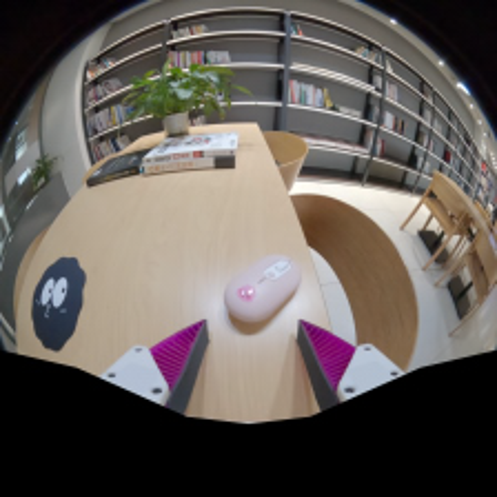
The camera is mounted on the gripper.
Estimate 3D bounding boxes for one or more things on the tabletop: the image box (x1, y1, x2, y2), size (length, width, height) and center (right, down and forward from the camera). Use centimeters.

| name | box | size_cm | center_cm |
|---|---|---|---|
| pink computer mouse | [224, 255, 302, 322] | [9.4, 5.3, 3.6] | [1.8, 4.8, 21.9] |

